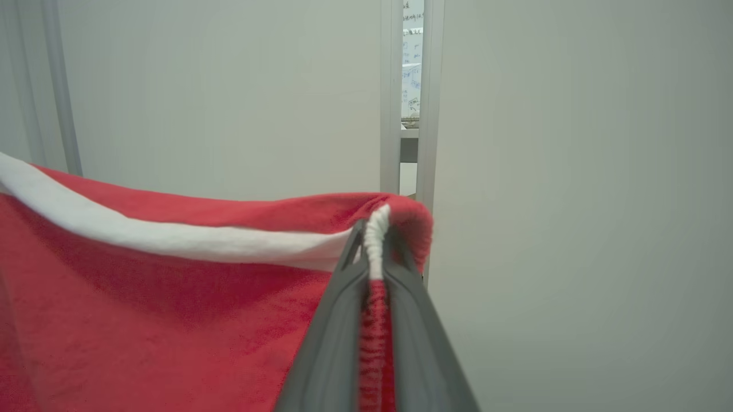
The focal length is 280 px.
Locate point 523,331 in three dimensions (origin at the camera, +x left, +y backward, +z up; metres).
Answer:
(-0.284, -0.507, -0.229)

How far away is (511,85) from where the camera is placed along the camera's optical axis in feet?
1.455

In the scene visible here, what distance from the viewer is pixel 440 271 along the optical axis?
1.754 feet

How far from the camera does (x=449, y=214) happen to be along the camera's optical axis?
51.1 centimetres

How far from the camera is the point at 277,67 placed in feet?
1.862

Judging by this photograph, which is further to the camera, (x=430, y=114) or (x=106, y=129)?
(x=106, y=129)

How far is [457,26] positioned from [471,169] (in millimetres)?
234

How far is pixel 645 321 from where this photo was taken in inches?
17.50

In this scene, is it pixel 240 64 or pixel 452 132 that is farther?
pixel 240 64

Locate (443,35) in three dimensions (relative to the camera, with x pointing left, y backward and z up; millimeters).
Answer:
(-126, -460, 279)

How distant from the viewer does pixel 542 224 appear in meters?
0.467

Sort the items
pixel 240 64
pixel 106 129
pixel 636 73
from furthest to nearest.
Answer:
pixel 106 129
pixel 240 64
pixel 636 73

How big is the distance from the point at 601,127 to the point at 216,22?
74.9 centimetres

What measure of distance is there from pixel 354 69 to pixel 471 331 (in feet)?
1.770

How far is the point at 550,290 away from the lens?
0.481 meters

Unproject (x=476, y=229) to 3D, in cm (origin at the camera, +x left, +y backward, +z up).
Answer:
(-19.4, -50.2, -4.4)

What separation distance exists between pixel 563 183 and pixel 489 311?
257 millimetres

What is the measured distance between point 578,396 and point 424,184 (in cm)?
47.5

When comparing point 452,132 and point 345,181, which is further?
point 345,181

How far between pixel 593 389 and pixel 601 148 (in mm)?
424

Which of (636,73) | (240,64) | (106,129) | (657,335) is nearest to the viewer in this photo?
(636,73)

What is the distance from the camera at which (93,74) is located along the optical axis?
66.1cm

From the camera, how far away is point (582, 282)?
0.464 meters
